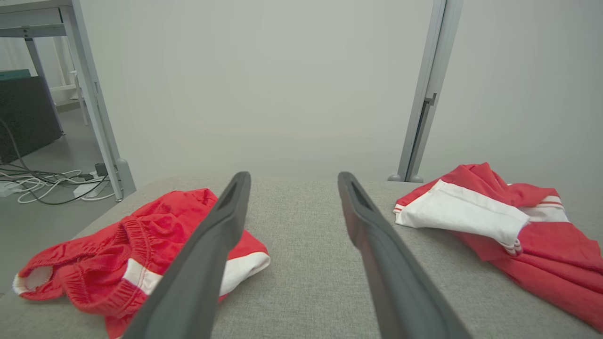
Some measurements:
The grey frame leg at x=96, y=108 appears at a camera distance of 77.5 centimetres.
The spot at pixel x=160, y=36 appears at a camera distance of 63.6 centimetres.
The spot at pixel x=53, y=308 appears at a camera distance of 20.9 centimetres.
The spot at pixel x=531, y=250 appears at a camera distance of 24.1 centimetres.
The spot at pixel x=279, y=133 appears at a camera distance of 72.5 centimetres.
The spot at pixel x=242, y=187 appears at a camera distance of 9.1 centimetres.
